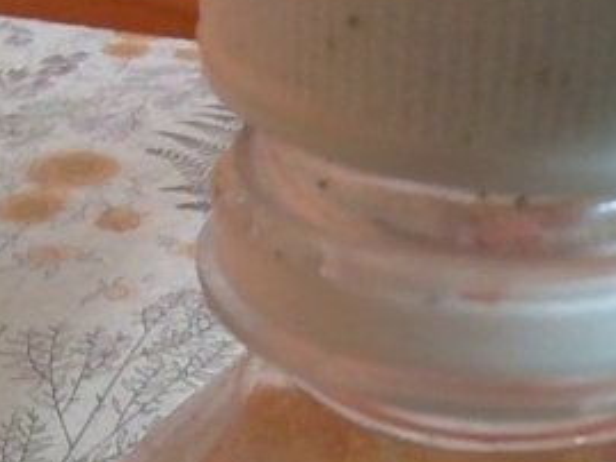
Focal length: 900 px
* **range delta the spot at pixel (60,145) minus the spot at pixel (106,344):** 14.7 cm
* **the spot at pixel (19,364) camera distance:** 31.2 cm
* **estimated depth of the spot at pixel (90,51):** 59.3 cm
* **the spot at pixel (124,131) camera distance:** 48.6 cm
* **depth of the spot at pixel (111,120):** 49.8 cm
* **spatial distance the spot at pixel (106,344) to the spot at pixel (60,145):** 17.5 cm
